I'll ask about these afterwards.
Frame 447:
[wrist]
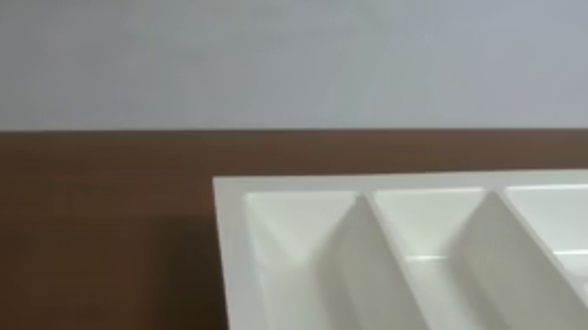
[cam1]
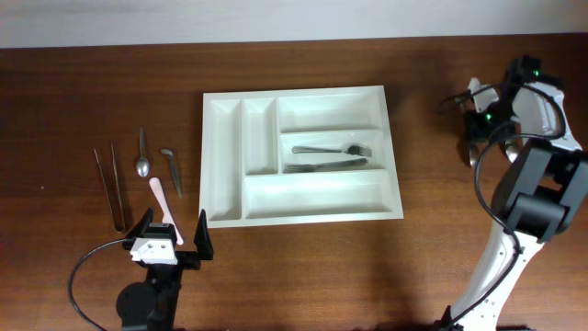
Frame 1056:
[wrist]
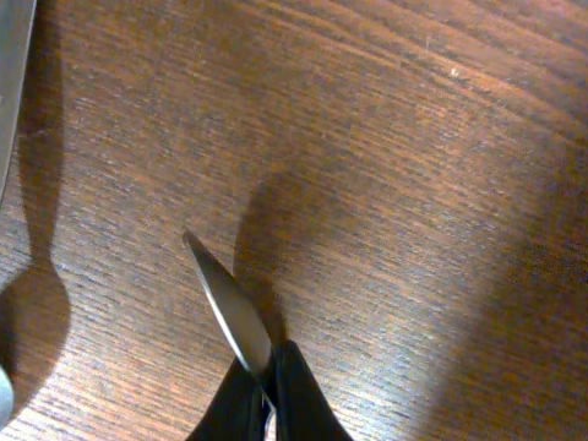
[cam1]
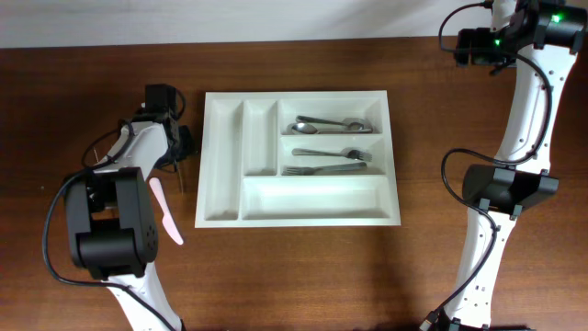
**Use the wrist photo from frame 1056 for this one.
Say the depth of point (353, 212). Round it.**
Roughly 10 centimetres

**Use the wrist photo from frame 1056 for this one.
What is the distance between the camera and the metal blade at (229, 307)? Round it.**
Roughly 9 centimetres

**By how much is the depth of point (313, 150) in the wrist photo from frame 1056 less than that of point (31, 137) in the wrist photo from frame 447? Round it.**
50 centimetres

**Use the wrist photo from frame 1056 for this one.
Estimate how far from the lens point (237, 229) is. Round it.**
Roughly 10 centimetres

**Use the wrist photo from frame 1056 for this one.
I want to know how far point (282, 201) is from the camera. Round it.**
Roughly 10 centimetres

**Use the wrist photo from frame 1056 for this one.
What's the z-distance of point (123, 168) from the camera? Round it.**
Roughly 9 centimetres

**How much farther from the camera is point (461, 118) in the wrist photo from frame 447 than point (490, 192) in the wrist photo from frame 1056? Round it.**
56 centimetres

